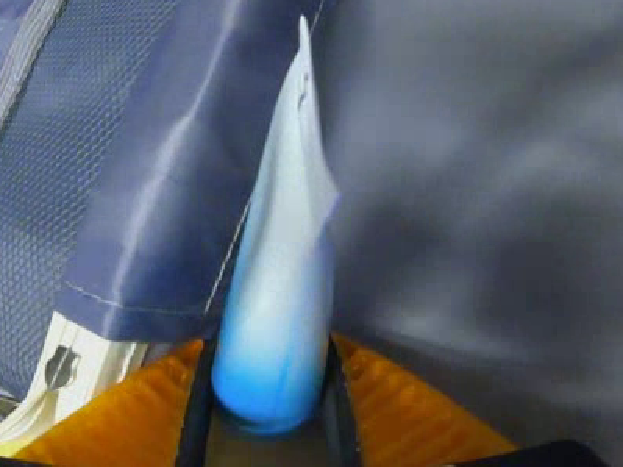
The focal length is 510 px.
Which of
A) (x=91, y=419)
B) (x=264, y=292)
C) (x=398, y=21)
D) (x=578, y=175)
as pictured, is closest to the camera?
(x=91, y=419)

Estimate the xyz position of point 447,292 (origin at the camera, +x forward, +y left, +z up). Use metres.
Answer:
(0.150, -0.042, -0.022)

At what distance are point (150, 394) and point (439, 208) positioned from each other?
0.347 ft

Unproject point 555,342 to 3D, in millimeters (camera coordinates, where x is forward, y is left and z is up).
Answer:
(136, -73, -41)

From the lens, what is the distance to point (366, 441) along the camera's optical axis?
9.3 centimetres

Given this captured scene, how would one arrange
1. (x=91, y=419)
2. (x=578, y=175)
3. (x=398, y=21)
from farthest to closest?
(x=398, y=21)
(x=578, y=175)
(x=91, y=419)

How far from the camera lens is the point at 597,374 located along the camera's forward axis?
0.13m

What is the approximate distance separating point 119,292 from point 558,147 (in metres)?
0.14

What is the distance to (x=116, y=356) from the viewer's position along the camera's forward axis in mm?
117

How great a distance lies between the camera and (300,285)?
11.8 cm

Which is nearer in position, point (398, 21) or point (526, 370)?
point (526, 370)

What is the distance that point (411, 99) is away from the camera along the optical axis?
164 mm

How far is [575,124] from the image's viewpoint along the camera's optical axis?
0.15 meters

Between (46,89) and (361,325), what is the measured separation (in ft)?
0.53

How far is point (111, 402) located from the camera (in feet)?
0.34

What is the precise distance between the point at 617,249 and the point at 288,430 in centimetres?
11.3

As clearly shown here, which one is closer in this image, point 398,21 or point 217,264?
point 217,264

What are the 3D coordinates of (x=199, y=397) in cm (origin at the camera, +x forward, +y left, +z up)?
(11.3, 2.6, -4.6)

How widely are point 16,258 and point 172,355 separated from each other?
3.29 inches

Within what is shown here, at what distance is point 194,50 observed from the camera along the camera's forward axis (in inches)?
4.56

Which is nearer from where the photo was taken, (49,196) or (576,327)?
(576,327)

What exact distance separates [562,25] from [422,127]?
7.1 cm

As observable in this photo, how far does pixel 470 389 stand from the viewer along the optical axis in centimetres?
14.0
